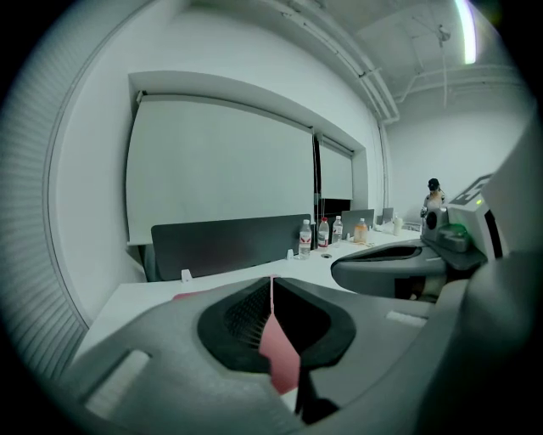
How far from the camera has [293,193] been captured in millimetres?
952

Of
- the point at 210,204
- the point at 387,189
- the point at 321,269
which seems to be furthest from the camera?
the point at 387,189

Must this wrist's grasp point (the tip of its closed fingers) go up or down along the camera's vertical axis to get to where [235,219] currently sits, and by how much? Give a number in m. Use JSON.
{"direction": "up", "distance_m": 0.034}

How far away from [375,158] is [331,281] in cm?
219.7

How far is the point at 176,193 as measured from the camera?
22.24 inches

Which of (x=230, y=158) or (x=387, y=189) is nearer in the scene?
(x=230, y=158)

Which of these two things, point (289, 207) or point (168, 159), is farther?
point (289, 207)

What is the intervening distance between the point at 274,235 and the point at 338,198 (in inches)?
43.39

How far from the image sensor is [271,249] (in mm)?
661

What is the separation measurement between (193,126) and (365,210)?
162.5 centimetres

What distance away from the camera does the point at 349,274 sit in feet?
0.315

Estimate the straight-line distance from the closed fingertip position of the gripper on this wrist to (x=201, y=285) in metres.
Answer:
0.506

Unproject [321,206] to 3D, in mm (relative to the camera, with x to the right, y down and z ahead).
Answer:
(486, -91, 1205)

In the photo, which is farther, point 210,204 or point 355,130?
point 355,130

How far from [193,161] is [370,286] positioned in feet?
2.590

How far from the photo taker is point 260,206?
81.6cm

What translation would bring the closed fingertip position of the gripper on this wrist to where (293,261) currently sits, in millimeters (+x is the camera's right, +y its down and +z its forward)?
(115, 207, 586)

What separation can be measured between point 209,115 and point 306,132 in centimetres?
78.2

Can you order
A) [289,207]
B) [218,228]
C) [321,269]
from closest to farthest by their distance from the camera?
[218,228]
[321,269]
[289,207]

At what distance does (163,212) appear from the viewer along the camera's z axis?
21.21 inches

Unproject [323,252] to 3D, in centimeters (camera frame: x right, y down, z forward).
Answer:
(34.3, 24.6, 79.0)

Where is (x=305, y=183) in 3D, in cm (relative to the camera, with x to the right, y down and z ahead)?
(28.1, -25.5, 101.0)

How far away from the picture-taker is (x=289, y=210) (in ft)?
3.090

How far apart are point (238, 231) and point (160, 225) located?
32.1 cm

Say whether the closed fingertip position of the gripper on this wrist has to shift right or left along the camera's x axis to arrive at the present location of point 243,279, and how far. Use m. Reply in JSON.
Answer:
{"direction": "left", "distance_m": 0.129}

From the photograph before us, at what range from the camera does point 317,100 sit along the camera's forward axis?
2.725 feet

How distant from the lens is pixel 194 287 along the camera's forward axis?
43.1 cm
